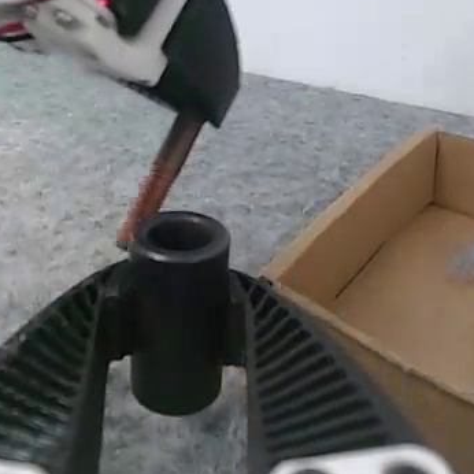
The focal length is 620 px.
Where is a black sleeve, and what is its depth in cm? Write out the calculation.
Location: (178, 339)
Edges: (171, 211), (179, 415)
Size in the image = √((179 − 171)² + (415 − 211)²) = 204 px
Physical size ≈ 3.7 cm
Distance from the camera = focal length × physical size / size in the image = 620 × 3.7 / 204 = 11.2 cm
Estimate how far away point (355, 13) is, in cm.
44.1
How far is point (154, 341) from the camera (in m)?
0.11
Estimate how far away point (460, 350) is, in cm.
22.1
